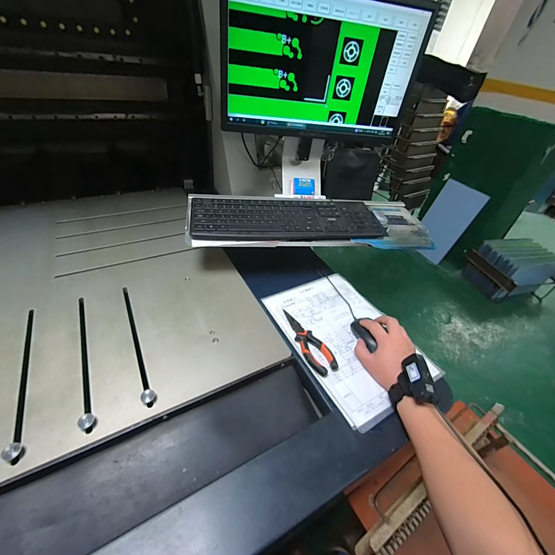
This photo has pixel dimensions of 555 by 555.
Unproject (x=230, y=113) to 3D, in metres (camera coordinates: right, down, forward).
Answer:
(-0.104, -0.363, 0.610)

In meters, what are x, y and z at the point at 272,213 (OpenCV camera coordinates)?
(-0.012, -0.149, 0.644)

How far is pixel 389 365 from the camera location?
462 mm

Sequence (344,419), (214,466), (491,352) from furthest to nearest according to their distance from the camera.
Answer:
(491,352) → (344,419) → (214,466)

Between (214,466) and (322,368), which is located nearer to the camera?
(214,466)

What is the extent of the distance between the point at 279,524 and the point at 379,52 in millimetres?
849

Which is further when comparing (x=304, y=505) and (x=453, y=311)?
(x=453, y=311)

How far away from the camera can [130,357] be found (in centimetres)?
45.7

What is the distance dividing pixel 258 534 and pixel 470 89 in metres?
2.577

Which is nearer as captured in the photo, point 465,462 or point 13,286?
point 465,462

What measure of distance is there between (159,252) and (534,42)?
94.31 inches

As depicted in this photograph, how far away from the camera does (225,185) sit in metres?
0.898

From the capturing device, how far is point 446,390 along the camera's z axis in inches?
19.14

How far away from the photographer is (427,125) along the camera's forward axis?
2203mm

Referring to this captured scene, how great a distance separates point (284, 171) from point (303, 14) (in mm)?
313

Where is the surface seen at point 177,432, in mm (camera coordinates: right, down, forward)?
(-148, 229, 406)

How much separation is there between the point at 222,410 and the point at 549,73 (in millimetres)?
2448

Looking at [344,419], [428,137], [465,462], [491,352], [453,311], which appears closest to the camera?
[465,462]

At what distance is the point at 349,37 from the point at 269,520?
83.0 centimetres

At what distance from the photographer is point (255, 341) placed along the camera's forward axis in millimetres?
509

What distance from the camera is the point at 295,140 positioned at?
0.732 meters

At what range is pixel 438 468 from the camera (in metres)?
0.340

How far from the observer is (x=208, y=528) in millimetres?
321
